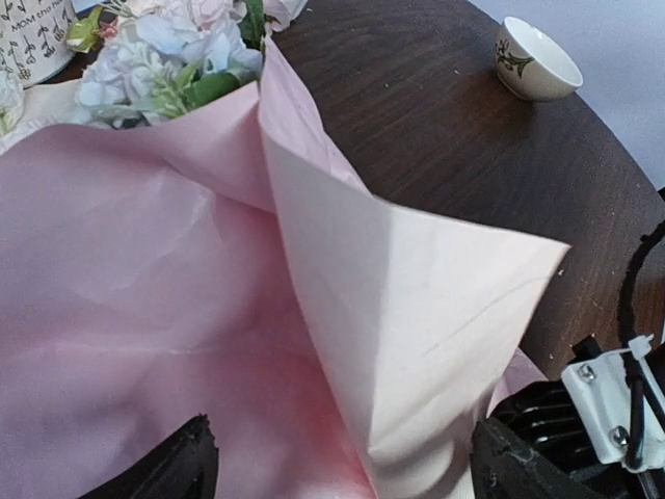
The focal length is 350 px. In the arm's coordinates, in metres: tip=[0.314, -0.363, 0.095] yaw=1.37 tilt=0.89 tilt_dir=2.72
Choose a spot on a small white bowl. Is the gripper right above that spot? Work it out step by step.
Small white bowl: at (534, 67)
Going straight down, the gripper lands at: (301, 428)
Gap right in the image ≈ 0.209 m
Gap up in the image ≈ 0.313 m
Image right, in the arm's axes = (cos(yaw), sin(yaw)) = (cos(1.37), sin(1.37)) = (0.199, 0.980)
Image up, in the arm's axes = (-sin(yaw), cos(yaw)) = (-0.980, 0.199)
Move = gap right × image right + gap up × image up = 0.209 × (0.199, 0.980) + 0.313 × (-0.980, 0.199) = (-0.265, 0.267) m
Target = tip + move = (0.314, -0.363) + (-0.265, 0.267) = (0.049, -0.096) m
Length of the move = √((-0.265)² + 0.267²) = 0.376 m
Lined up (within 0.02 m)? 0.376 ≥ 0.02, so no
